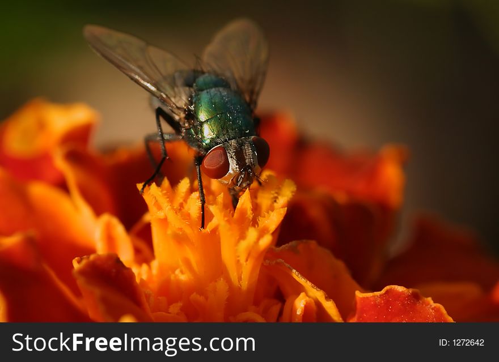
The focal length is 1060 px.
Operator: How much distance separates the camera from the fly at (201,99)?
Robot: The camera is 5.3cm from the fly at (201,99).
